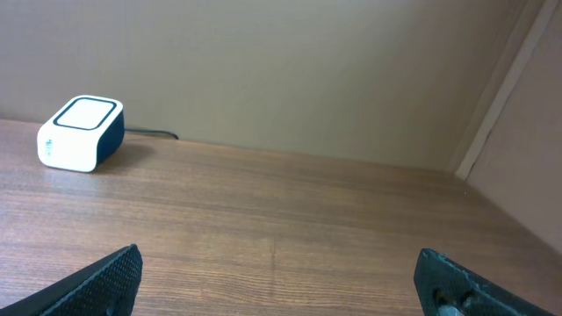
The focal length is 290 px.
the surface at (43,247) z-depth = 308 mm.
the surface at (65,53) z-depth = 536 mm.
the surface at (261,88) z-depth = 593 mm.
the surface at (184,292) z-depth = 289 mm.
